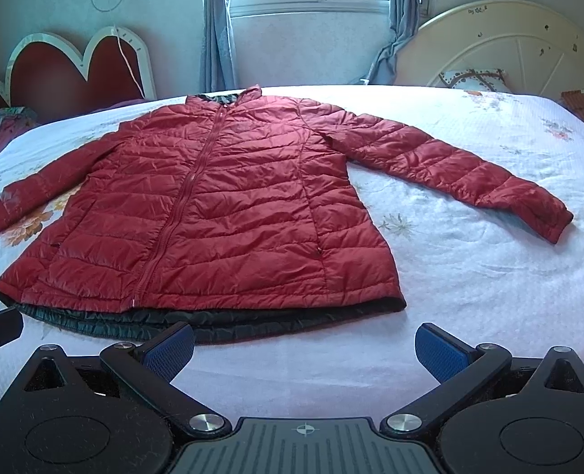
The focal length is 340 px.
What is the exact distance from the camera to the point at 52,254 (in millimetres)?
380

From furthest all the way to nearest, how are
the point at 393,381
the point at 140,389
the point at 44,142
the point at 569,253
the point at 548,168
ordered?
the point at 44,142, the point at 548,168, the point at 569,253, the point at 393,381, the point at 140,389

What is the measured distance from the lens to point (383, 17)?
144.3cm

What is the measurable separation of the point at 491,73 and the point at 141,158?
1.843 m

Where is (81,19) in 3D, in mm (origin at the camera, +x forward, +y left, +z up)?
(1320, 1209, 1237)

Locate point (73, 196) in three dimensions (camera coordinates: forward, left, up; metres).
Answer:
(0.484, 0.376, 0.072)

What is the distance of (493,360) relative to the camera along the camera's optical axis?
76mm

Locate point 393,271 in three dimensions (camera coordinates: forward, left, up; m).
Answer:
(0.330, -0.103, -0.035)

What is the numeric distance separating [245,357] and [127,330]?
123 mm

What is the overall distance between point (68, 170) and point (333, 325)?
0.571m

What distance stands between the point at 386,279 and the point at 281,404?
15.9 cm

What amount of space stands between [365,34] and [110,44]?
138.7 centimetres

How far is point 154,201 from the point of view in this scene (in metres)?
0.450

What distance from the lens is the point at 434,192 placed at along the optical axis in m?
0.471

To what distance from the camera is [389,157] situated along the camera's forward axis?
531 millimetres

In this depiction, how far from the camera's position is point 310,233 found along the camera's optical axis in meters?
0.382

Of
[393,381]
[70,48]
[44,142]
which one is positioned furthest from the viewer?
[70,48]

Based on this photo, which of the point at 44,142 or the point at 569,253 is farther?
the point at 44,142

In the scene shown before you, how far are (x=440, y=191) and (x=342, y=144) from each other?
7.20 inches

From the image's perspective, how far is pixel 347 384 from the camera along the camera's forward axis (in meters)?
0.263

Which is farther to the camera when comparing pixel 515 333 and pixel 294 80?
pixel 294 80

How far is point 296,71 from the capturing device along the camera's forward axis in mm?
1663

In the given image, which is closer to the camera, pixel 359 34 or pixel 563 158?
pixel 563 158
